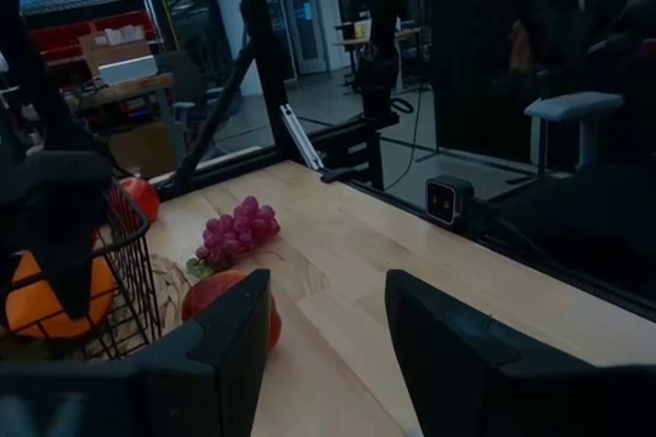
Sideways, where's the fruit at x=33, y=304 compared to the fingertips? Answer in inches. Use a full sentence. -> The sideways correction needed to align the end effector with the fruit at x=33, y=304 is 8.1 in to the left.
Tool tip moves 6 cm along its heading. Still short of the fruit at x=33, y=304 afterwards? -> yes
